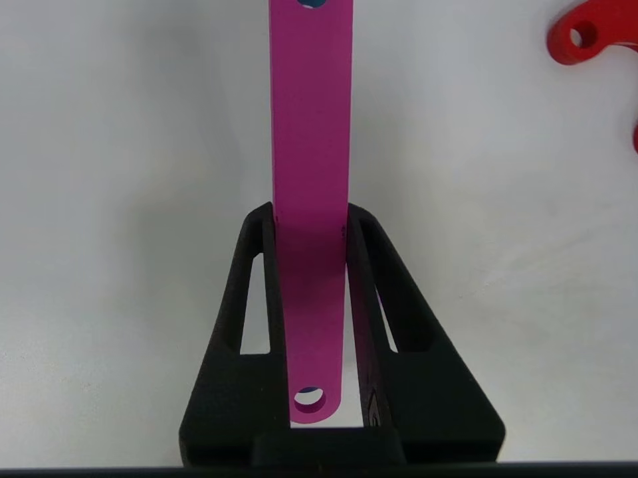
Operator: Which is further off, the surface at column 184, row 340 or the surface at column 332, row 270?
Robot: surface at column 184, row 340
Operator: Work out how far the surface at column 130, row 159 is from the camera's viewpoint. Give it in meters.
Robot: 0.149
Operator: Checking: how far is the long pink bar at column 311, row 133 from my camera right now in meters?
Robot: 0.111
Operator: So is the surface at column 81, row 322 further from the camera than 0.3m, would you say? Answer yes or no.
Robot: no
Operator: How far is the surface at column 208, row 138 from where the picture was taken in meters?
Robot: 0.153
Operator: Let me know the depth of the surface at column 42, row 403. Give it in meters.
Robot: 0.147
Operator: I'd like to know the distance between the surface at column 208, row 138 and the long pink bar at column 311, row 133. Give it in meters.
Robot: 0.058
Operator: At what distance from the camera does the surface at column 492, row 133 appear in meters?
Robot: 0.168
